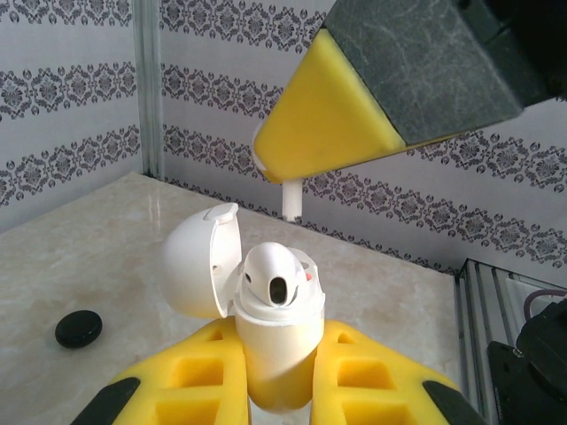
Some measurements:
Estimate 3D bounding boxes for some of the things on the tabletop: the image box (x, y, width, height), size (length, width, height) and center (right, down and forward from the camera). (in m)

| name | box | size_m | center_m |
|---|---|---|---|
| black round cap | [55, 310, 48, 39] | [0.044, 0.043, 0.018] | [-0.241, 0.141, 0.404] |

